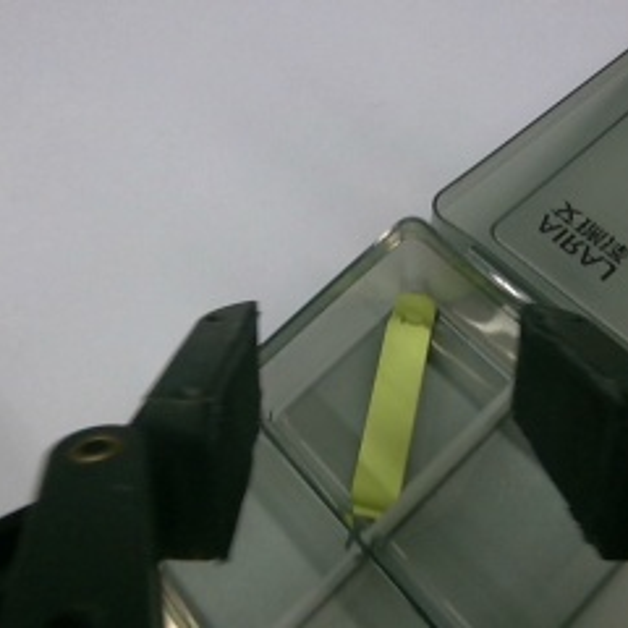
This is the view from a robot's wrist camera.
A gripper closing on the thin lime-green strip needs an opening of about 12 mm.
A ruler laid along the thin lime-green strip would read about 65 mm.
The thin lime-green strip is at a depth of 158 mm.
